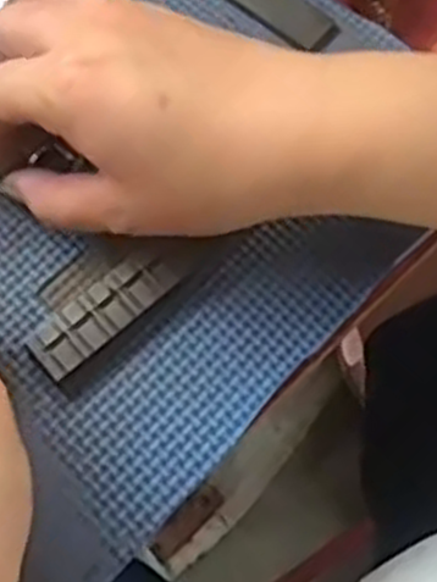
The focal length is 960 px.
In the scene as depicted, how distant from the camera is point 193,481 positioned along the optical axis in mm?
327

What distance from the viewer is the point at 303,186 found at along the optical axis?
0.971 ft

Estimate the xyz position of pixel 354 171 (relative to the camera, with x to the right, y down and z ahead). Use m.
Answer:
(0.041, -0.036, 0.294)

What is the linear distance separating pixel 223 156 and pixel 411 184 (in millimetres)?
58

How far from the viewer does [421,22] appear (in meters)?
0.404

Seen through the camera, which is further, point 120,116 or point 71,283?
point 71,283

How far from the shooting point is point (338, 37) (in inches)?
15.02

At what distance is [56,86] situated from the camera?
284 mm

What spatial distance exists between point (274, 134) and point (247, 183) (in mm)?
17

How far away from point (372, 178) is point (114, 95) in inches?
3.24

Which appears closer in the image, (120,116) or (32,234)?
(120,116)

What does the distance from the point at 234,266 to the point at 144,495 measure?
0.283 ft

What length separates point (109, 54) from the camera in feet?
0.944

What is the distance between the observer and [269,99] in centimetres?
28.7

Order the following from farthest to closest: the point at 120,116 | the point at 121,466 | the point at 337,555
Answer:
1. the point at 337,555
2. the point at 121,466
3. the point at 120,116

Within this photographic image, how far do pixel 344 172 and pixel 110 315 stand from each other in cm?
9.3

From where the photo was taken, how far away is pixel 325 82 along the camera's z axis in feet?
0.960

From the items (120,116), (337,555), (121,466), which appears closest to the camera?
(120,116)

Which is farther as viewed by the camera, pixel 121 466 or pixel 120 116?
pixel 121 466

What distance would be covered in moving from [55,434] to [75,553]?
39 mm

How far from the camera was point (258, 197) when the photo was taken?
0.298 m

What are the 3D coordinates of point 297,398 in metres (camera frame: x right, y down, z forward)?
(0.088, 0.121, 1.110)

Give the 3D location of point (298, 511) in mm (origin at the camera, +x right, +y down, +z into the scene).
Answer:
(85, 239, 1070)
